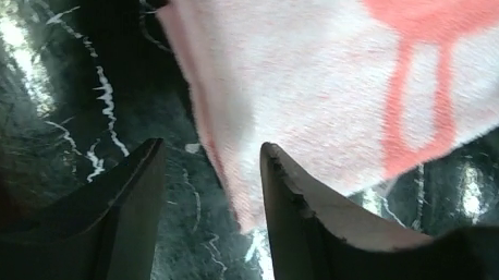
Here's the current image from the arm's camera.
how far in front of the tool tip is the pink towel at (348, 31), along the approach 3.4 cm
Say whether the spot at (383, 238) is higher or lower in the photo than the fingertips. Lower
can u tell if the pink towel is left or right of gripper Right
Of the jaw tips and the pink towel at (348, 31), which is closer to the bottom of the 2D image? The jaw tips
